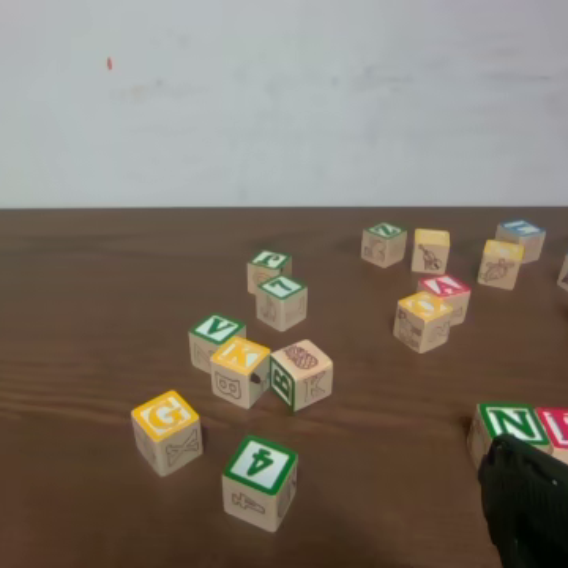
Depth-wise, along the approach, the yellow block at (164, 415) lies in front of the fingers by 15.8 cm.
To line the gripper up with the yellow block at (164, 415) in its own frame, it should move 3.4 cm to the left and 12.3 cm down.
